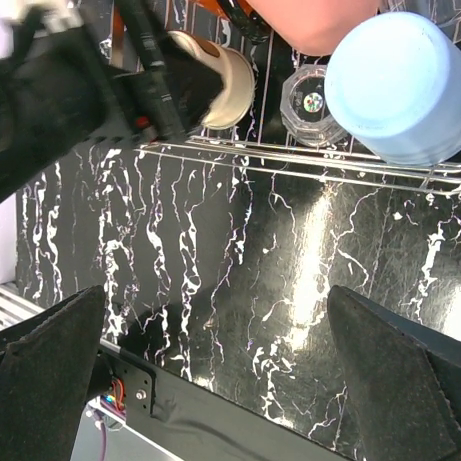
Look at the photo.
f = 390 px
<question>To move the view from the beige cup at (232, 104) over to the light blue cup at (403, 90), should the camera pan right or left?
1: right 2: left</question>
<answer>1: right</answer>
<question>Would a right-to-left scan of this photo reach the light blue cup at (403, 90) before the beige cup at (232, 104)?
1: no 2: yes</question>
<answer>2: yes</answer>
